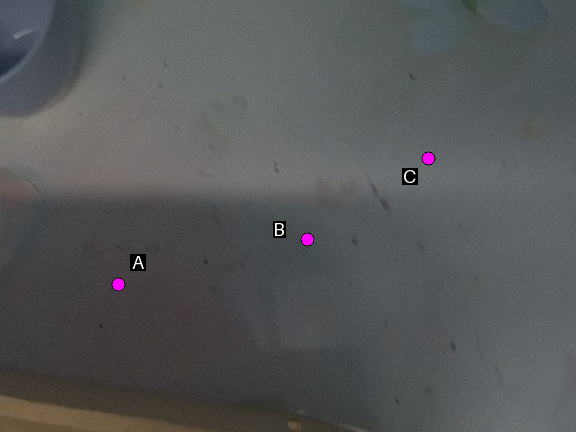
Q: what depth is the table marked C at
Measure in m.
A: 0.366 m
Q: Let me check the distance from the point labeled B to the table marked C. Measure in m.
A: 0.100 m
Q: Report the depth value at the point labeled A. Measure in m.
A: 0.335 m
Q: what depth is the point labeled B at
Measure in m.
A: 0.347 m
